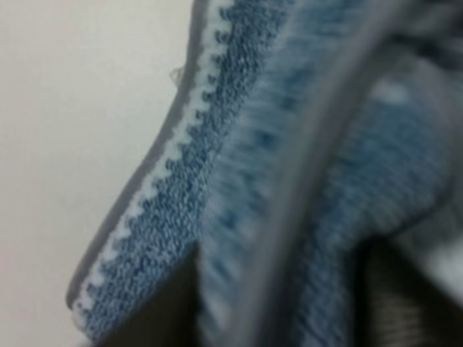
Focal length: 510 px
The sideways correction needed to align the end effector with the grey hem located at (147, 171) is 5 centimeters left.
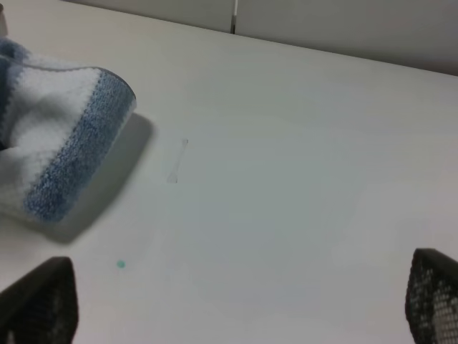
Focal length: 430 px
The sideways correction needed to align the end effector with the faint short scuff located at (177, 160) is 6 centimeters left.
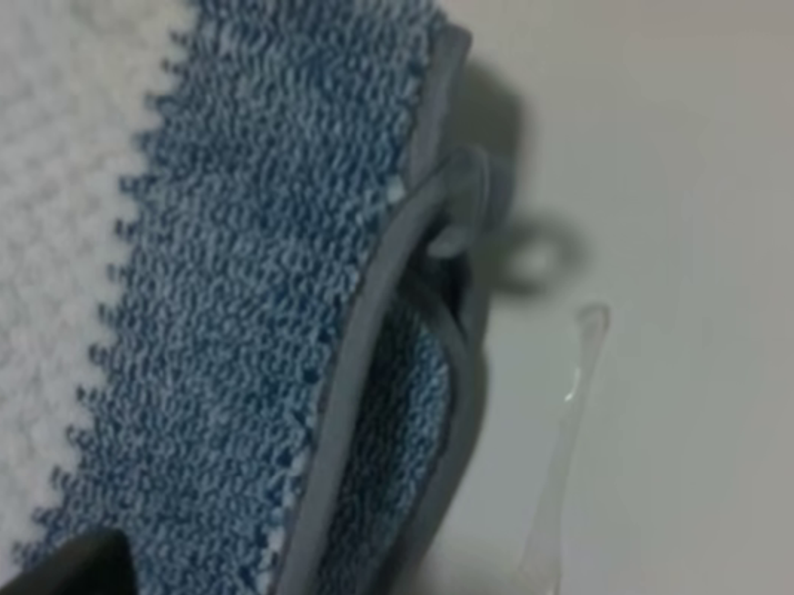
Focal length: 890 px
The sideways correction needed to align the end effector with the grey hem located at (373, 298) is 2 centimeters left.
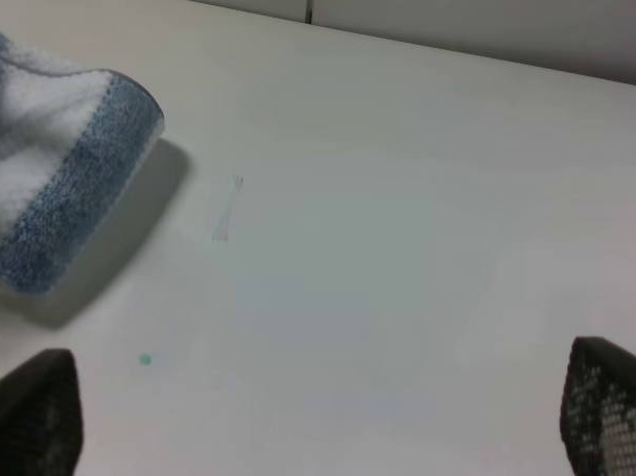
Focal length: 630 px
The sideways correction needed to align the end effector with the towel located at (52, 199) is 16 centimeters left.
